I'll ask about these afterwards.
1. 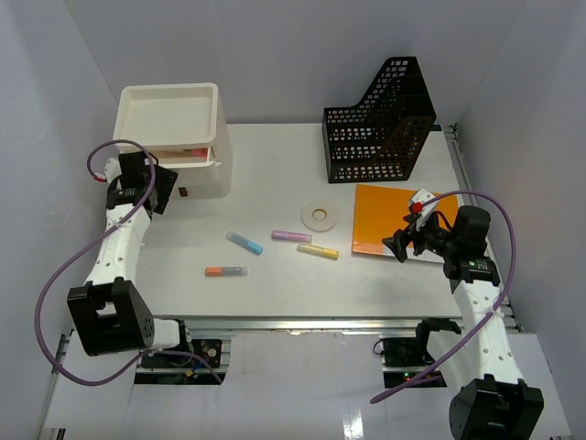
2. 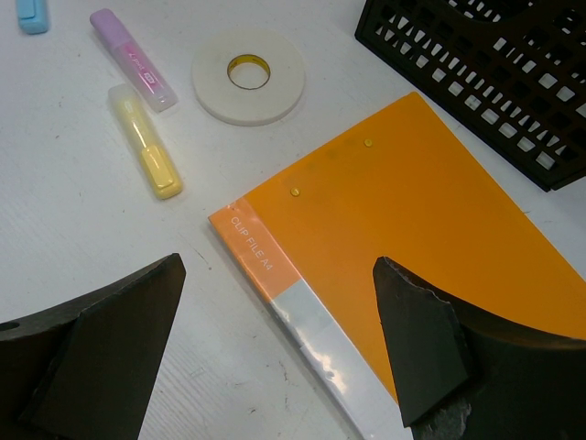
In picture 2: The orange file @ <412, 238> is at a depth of 315 mm.
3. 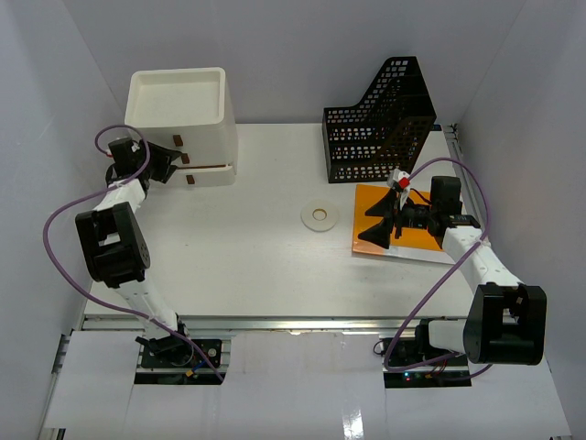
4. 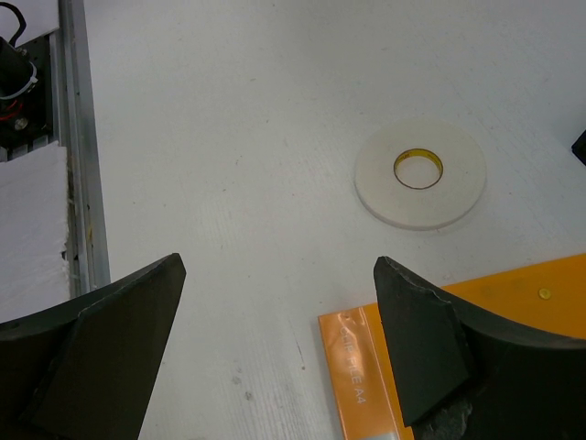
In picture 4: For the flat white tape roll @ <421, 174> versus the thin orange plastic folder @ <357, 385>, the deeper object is the flat white tape roll.
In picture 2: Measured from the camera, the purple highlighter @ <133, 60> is 332 mm away.
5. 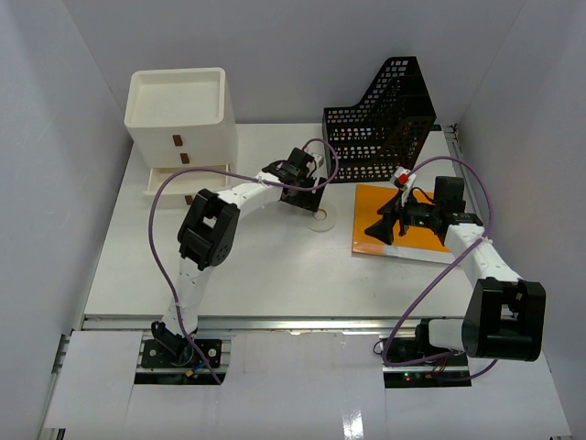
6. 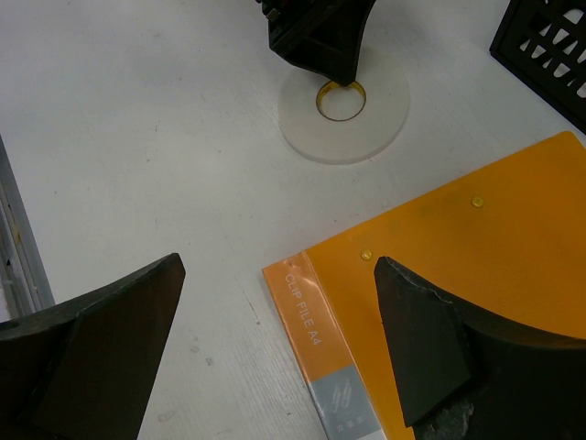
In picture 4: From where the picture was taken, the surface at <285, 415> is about 266 mm away.
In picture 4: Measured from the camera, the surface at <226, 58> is 436 mm away.
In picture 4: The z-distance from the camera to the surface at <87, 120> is 451 mm.
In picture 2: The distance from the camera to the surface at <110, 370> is 92 mm.
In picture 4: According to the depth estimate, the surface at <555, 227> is 277 mm from the camera.
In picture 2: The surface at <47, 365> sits 68 mm from the camera.
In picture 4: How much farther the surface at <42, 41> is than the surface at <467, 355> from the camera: 467 mm.
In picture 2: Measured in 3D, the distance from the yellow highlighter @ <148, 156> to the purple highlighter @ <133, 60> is 102 mm.
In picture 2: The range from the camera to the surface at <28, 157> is 310 mm.
